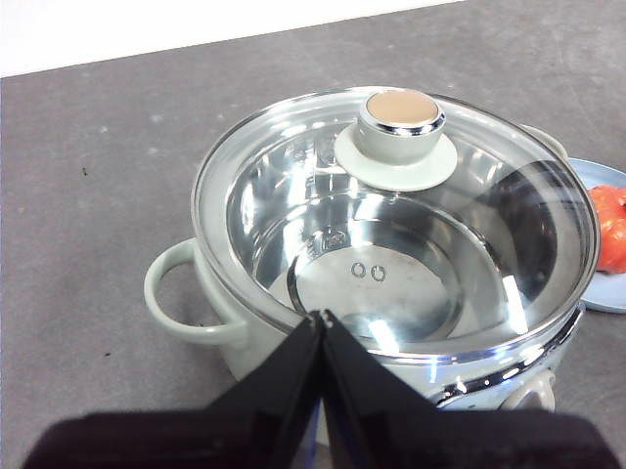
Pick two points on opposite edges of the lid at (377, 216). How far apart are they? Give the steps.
True size: about 23.2 cm
Edges: (200, 173), (593, 269)
Size in pixels = sqrt((593 - 200)^2 + (269 - 173)^2) = 405 px
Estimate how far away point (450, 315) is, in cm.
33.5
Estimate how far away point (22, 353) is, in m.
0.35
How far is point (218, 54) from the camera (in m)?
0.70
